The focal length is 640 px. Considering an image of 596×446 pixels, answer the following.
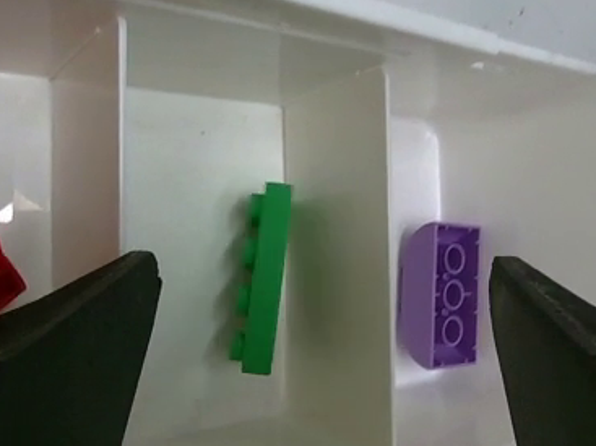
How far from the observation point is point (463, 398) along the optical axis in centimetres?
27.5

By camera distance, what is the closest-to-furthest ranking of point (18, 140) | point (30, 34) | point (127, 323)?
point (127, 323), point (30, 34), point (18, 140)

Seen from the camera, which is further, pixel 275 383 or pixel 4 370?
pixel 275 383

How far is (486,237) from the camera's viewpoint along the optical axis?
0.962ft

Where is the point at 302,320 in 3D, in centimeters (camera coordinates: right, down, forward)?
(0.2, 3.7, 24.6)

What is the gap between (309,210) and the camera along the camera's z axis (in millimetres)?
240

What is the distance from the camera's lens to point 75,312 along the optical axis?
0.11 meters

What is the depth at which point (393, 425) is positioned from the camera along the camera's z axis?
0.671ft

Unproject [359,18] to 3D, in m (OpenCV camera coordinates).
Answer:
(0.016, -0.053, 0.163)

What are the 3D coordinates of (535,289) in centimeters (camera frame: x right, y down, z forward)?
(4.4, 1.2, 11.6)

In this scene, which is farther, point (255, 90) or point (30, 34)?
point (255, 90)

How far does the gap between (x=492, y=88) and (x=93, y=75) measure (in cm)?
15.4

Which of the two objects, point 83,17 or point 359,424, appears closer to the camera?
point 83,17

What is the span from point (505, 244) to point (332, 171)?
0.10 m

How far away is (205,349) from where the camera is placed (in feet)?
0.77

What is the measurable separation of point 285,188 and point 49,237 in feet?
0.25

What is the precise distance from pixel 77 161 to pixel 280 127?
0.09 meters

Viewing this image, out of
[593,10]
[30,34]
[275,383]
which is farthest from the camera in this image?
[593,10]

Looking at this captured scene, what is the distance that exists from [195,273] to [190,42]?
0.09 metres

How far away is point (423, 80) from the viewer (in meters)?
0.23

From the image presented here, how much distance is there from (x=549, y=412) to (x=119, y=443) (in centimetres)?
8.4

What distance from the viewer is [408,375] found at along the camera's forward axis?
29.1cm

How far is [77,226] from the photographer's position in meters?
0.18
